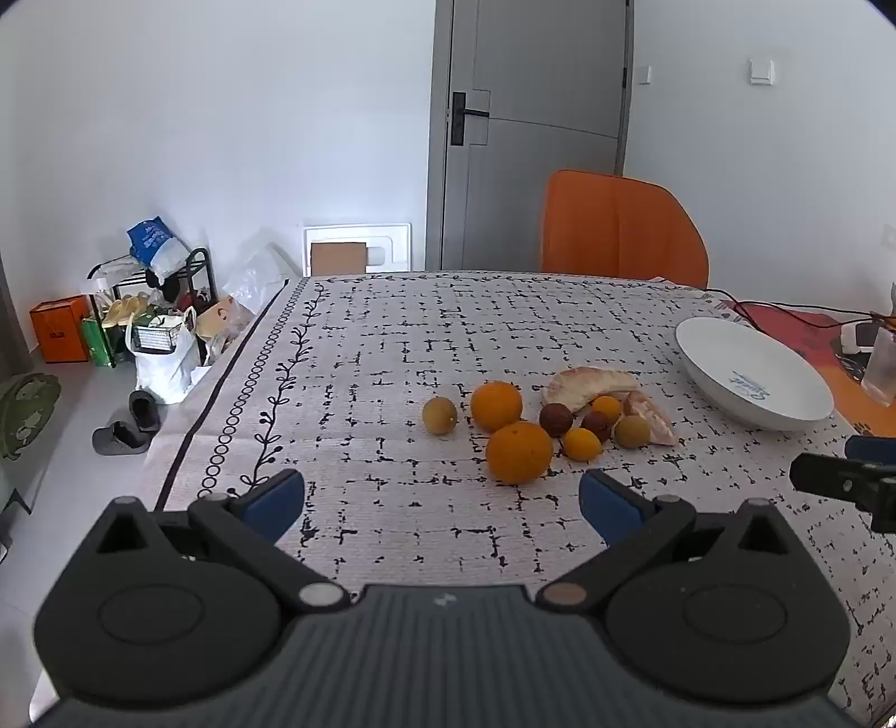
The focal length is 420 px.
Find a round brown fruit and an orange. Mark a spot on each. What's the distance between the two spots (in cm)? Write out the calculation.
Round brown fruit: at (633, 430), depth ~ 28.8 cm
Orange: at (521, 448), depth ~ 25.2 cm
Gap in the image plane ~ 9.4 cm
Depth gap = 28.8 - 25.2 = 3.6 cm
Distance = sqrt(gap in the image plane**2 + depth gap**2) = sqrt(9.4**2 + 3.6**2) = 10.1 cm
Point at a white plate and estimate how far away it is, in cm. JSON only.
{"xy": [748, 372], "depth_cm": 38.7}
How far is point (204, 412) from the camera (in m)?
0.301
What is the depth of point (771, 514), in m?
0.070
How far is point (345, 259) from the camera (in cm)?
167.7
